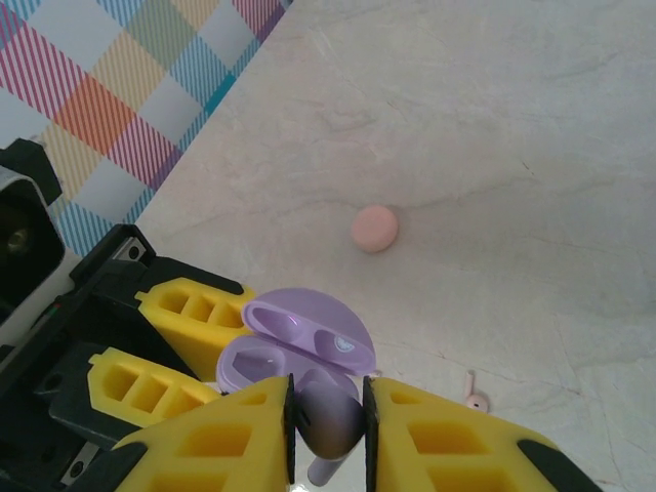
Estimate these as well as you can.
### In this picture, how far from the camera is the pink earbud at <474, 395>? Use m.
0.312 m

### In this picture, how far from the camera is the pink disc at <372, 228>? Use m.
0.405 m

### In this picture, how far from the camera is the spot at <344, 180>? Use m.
0.474 m

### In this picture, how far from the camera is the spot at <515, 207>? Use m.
0.362 m

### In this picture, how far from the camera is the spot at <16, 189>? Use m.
0.111 m

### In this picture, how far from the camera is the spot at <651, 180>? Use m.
0.318 m

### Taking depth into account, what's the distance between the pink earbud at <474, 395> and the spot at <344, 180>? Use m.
0.268 m

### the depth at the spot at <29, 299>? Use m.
0.143 m

